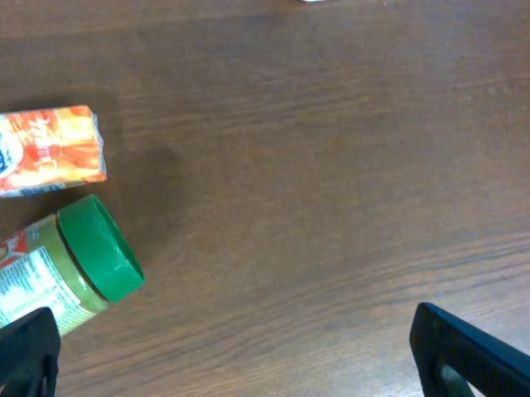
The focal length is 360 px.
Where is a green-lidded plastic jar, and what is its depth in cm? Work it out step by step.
Location: (63, 266)
Edges: (19, 231), (73, 327)
Size in pixels = √((73 - 19)² + (327 - 231)²) = 110 px
Real size ≈ 6.2 cm
Distance = focal length × real size / size in pixels = 360 × 6.2 / 110 = 20.3 cm
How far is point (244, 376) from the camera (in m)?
0.260
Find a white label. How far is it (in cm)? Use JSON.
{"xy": [27, 287], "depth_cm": 18.5}
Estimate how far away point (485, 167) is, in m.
0.325
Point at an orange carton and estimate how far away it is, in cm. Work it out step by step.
Location: (41, 145)
Edges: (35, 110), (45, 191)
Size in pixels = √((45 - 35)² + (191 - 110)²) = 82 px
Real size ≈ 5.4 cm
Distance = focal length × real size / size in pixels = 360 × 5.4 / 82 = 23.7 cm
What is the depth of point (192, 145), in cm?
28.2
